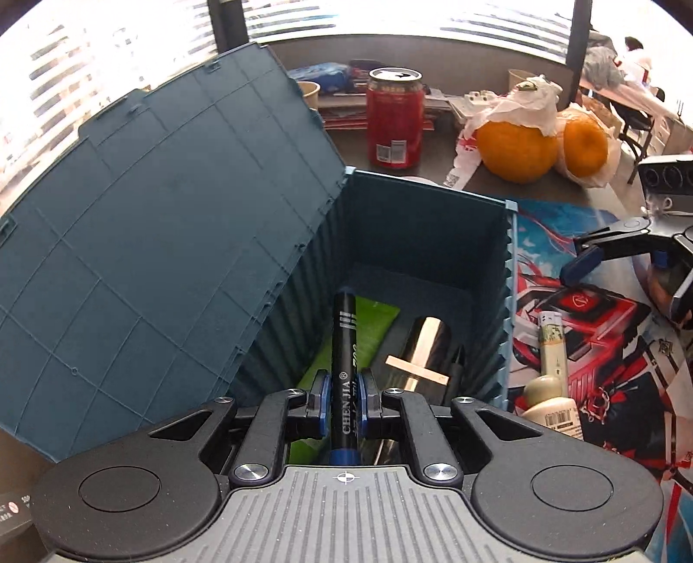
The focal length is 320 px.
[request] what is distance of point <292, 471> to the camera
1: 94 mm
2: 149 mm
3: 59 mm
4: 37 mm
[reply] 3
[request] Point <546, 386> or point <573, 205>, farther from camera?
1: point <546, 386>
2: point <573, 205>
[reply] 2
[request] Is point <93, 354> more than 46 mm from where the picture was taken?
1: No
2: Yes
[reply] 2
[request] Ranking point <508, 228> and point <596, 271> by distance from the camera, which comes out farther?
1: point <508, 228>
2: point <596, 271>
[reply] 2
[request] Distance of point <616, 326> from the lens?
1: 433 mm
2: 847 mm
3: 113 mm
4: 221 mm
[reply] 4
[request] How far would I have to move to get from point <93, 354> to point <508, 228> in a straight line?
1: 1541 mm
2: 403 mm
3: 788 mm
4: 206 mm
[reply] 4
